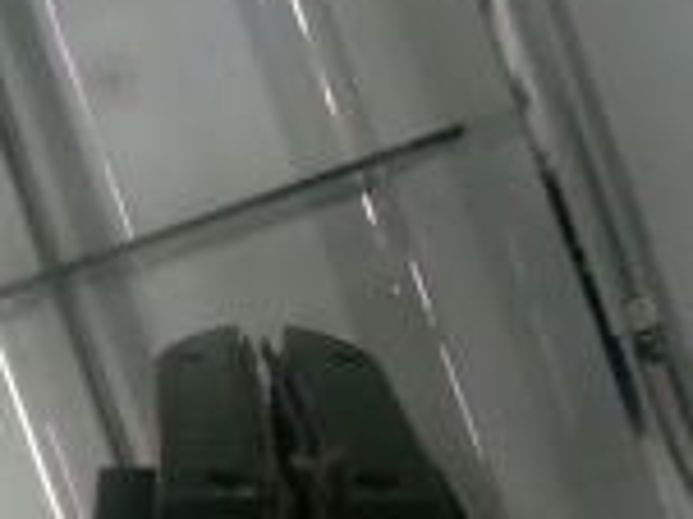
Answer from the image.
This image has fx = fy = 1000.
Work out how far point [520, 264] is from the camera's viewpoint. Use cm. 16.7 centimeters
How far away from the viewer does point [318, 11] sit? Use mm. 165 millimeters
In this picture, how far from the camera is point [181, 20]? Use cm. 16.1 centimeters
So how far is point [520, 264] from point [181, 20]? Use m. 0.066 meters
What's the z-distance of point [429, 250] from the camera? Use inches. 6.5 inches
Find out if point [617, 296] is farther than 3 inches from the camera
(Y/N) Y
